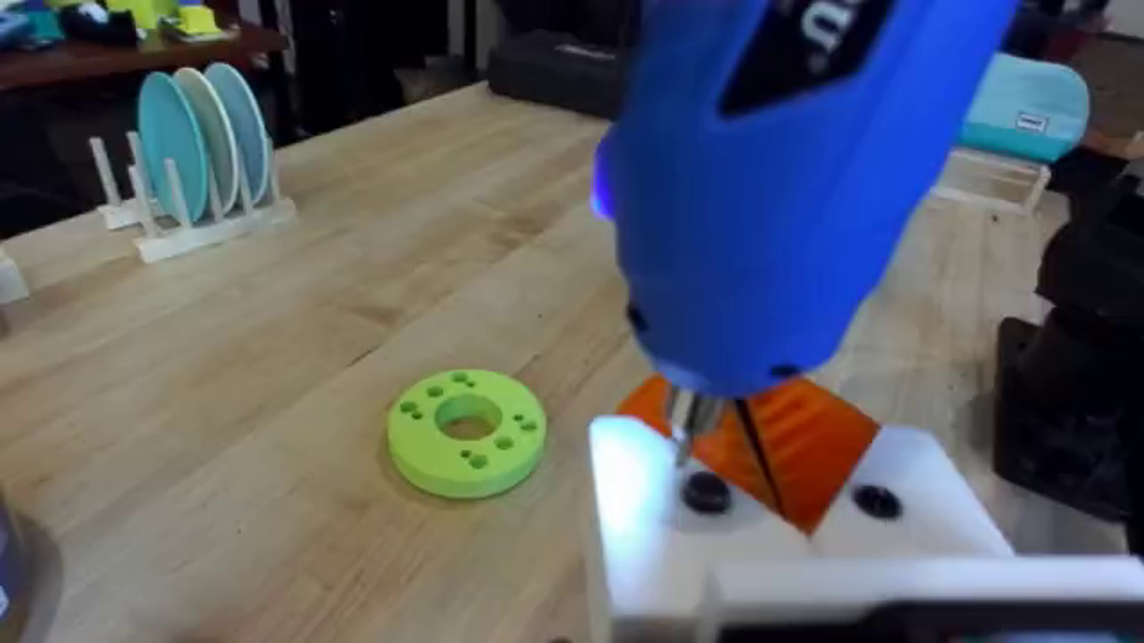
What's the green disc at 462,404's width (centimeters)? 8.5 centimeters
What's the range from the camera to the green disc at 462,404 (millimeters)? 387 millimeters
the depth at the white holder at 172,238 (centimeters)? 50.3 centimeters
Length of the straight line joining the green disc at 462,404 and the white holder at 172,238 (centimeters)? 29.3 centimeters
